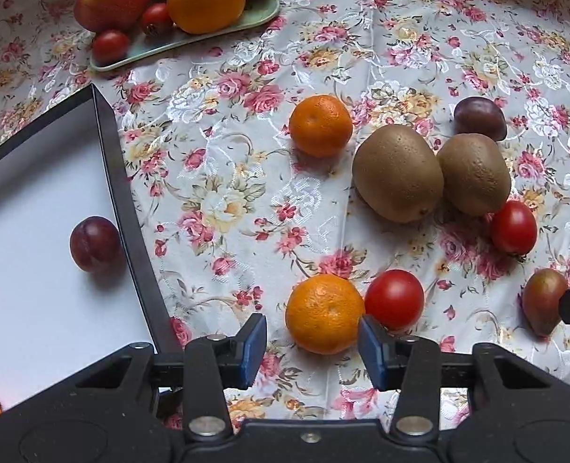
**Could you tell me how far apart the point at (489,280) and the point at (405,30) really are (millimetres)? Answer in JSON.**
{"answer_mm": 222}

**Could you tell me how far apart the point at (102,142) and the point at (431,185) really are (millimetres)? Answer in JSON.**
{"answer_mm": 197}

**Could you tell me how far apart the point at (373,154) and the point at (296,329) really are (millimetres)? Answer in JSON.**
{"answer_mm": 103}

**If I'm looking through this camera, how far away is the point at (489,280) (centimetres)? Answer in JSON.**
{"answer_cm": 19.7}

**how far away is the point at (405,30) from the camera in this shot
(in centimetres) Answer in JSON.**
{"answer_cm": 26.2}

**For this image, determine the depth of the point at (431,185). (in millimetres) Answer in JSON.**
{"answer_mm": 178}

